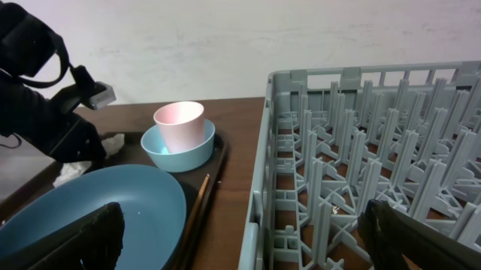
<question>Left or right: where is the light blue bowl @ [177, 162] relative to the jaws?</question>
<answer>Left for the light blue bowl @ [177, 162].</answer>
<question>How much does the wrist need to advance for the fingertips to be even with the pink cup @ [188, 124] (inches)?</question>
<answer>9.7 inches forward.</answer>
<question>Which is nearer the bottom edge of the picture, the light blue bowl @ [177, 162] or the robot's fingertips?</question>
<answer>The robot's fingertips are nearer the bottom of the picture than the light blue bowl @ [177, 162].</answer>
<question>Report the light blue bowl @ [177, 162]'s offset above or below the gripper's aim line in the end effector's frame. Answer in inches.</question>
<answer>Move the gripper 4.6 inches down.</answer>
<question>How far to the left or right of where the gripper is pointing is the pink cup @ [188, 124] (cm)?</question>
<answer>Best guess: 7.2 centimeters left.</answer>
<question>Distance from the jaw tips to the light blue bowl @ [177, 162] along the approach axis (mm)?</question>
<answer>Roughly 237 millimeters ahead of the tips.</answer>
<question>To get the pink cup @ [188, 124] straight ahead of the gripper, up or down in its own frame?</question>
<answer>Move down.</answer>
